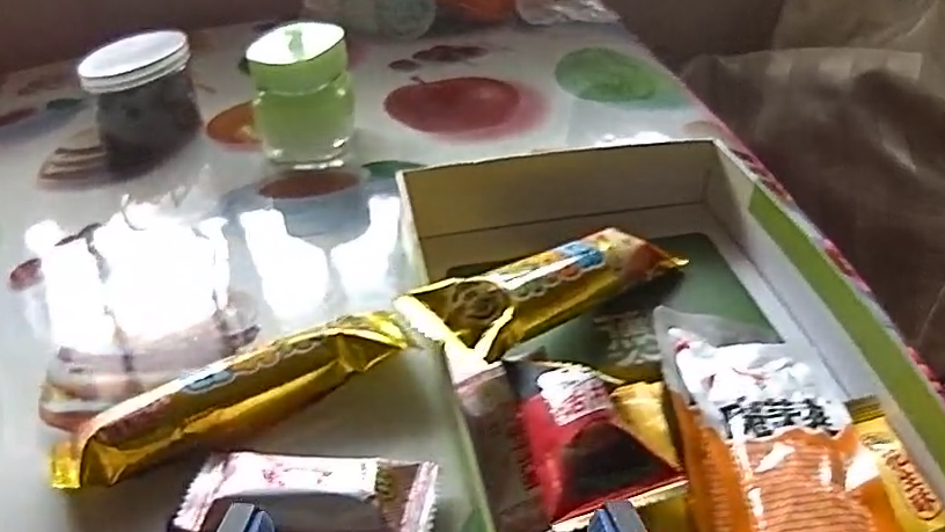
Prompt: To get the long gold snack bar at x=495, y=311 sharp after focusing on the white lid, would the focus have to move closer in?
Response: yes

Prompt: If the robot turns its camera a little to the left, does the white lid move toward the middle of the view?
Response: yes

Prompt: Suppose a robot labels objects in order along a horizontal pass, and the white lid gets an earlier label than the long gold snack bar. Did it start at the right or left?
Response: left

Prompt: If the two were slid sideways, each keeping its distance from the camera, until they overlapped in the picture, which of the long gold snack bar or the white lid would be on top?
Response: the long gold snack bar

